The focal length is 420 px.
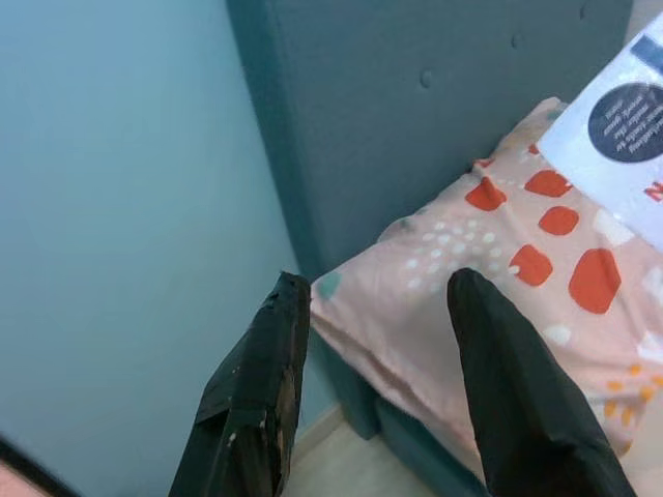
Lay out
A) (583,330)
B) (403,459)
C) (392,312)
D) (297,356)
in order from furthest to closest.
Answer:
(403,459)
(392,312)
(583,330)
(297,356)

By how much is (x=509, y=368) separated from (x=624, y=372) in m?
0.405

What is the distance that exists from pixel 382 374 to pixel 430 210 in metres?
0.217

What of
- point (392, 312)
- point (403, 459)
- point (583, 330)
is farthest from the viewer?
point (403, 459)

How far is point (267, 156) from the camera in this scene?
0.520m

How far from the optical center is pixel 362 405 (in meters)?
0.780

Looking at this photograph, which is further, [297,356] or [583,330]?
[583,330]

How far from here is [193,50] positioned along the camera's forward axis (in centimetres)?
41.8

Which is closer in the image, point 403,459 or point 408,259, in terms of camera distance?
point 408,259

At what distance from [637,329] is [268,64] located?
45.3 cm

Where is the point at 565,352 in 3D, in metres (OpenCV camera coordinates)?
(0.208, 0.096, 0.383)

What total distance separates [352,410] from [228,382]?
2.696 ft

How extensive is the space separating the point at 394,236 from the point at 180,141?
28.3cm

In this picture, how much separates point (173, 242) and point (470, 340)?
0.459 meters

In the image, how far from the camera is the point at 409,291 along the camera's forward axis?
466mm

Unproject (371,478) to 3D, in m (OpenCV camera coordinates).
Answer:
(0.068, 0.461, 0.835)

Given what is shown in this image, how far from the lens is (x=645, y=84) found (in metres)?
0.174

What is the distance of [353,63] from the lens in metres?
0.469

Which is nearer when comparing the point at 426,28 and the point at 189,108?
the point at 189,108

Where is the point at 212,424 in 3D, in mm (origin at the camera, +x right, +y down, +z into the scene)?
(-19, 27, 64)

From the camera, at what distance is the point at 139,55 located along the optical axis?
0.392 metres

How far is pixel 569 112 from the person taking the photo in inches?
7.28

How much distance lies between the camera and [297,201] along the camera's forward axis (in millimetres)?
540
